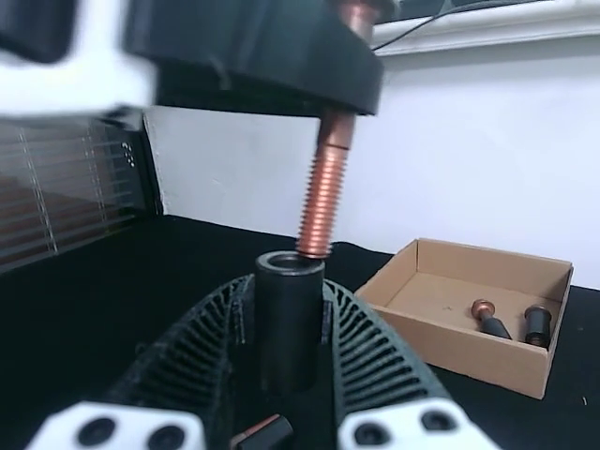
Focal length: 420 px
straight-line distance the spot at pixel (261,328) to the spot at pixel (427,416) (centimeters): 5.7
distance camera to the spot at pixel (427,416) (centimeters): 7.7
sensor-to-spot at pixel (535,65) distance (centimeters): 39.0
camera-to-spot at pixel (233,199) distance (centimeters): 65.9
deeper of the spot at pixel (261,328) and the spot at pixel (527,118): spot at pixel (527,118)
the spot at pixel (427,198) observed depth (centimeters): 48.7
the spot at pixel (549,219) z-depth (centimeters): 42.5
